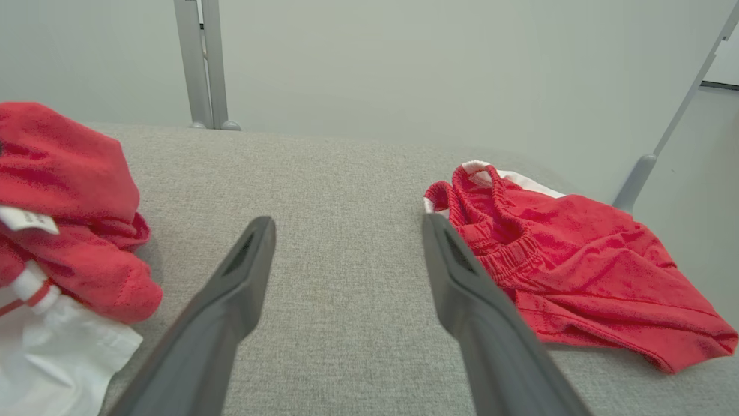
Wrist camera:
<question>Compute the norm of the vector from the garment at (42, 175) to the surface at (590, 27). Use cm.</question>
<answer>I'd say 85.2cm.</answer>
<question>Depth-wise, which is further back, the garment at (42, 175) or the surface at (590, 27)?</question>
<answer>The surface at (590, 27).</answer>
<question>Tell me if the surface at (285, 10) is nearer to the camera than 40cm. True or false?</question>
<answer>false</answer>
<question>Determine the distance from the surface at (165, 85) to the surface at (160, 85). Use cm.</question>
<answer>The distance is about 0.8cm.</answer>
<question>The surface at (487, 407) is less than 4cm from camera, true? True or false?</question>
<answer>false</answer>
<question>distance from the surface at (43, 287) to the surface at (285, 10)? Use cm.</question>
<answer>Somewhere around 63.4cm.</answer>
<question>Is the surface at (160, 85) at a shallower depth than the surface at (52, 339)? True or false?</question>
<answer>false</answer>
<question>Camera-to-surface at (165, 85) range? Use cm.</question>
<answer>The surface at (165, 85) sits about 67.3cm away.</answer>
